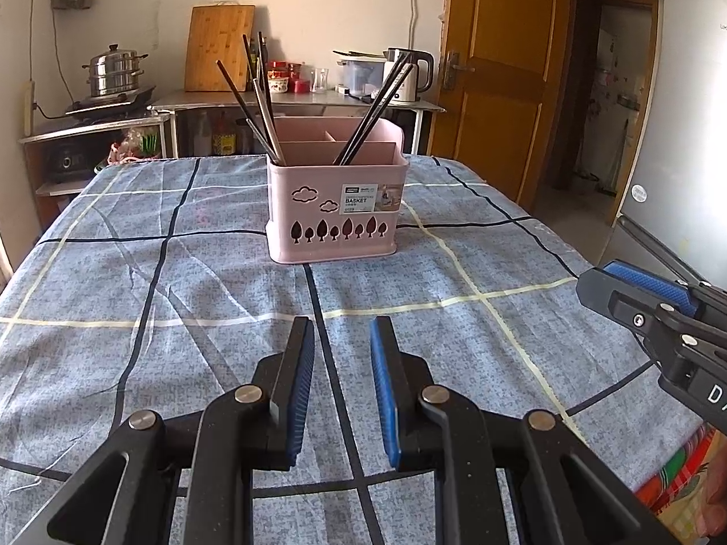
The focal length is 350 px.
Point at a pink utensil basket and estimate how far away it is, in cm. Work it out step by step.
Location: (328, 211)
Endpoints: (268, 189), (402, 192)
Apparent size = sqrt((402 - 268)^2 + (192 - 189)^2) = 134 px
Physical size ≈ 14.2 cm
Depth = focal length * physical size / apparent size = 350 * 14.2 / 134 = 37.1 cm
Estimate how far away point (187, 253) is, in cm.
37.0
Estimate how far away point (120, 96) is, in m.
1.077
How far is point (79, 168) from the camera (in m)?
1.205
